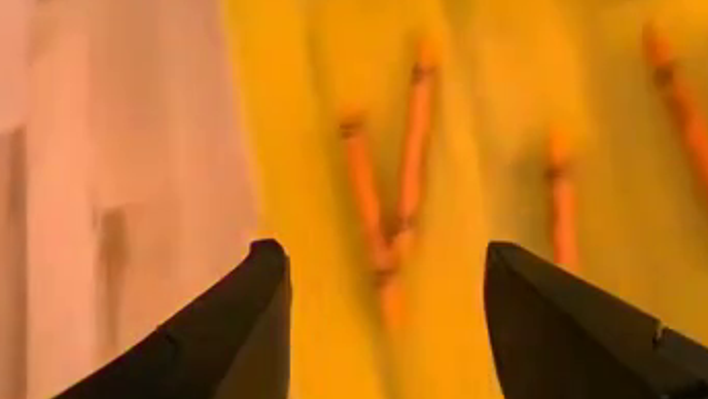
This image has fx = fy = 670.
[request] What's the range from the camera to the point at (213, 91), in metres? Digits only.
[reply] 0.307
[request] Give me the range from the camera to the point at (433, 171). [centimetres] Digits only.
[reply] 26.4
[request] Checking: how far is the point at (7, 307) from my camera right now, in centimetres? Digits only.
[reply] 32.1
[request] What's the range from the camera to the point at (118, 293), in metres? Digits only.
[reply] 0.302
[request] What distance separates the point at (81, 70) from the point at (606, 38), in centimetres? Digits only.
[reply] 25.0
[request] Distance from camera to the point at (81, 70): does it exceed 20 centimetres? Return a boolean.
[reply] true
